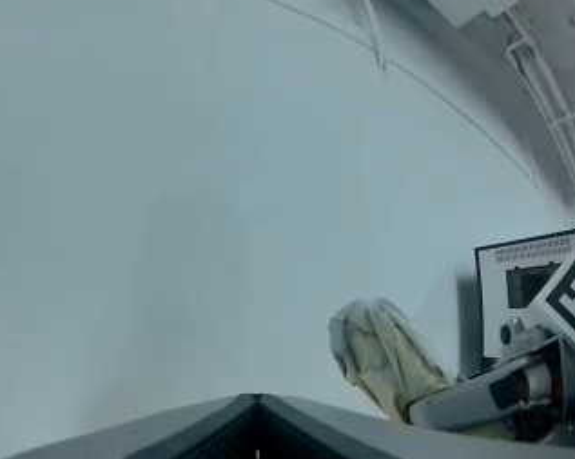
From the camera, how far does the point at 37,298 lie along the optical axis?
35.2cm

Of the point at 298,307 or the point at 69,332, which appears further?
the point at 298,307

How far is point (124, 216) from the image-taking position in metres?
0.465

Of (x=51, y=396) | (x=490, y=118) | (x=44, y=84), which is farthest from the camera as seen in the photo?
(x=490, y=118)

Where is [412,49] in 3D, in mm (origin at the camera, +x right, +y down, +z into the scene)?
(683, -968, 1314)

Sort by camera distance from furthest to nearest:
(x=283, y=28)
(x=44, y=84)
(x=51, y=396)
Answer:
(x=283, y=28) > (x=44, y=84) > (x=51, y=396)

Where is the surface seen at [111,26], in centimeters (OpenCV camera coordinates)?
(-42.2, -53.1, 53.1)

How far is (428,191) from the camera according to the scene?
1.005m

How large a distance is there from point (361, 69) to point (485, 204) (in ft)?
3.084

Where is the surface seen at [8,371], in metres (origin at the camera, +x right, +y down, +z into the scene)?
(-0.479, 0.236, 0.290)

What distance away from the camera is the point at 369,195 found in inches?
31.99

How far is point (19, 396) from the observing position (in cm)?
28.7

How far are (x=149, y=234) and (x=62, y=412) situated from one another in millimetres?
373

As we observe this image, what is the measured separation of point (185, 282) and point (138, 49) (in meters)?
0.574

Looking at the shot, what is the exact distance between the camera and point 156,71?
0.566m

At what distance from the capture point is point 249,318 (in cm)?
54.1

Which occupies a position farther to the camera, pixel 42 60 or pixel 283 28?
pixel 283 28

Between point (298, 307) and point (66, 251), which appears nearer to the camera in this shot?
point (66, 251)

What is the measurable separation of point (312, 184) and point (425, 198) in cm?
51.9

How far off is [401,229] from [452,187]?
0.482m

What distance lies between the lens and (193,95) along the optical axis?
23.55 inches

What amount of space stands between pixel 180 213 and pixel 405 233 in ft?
2.258

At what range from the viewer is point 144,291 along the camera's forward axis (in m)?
0.452
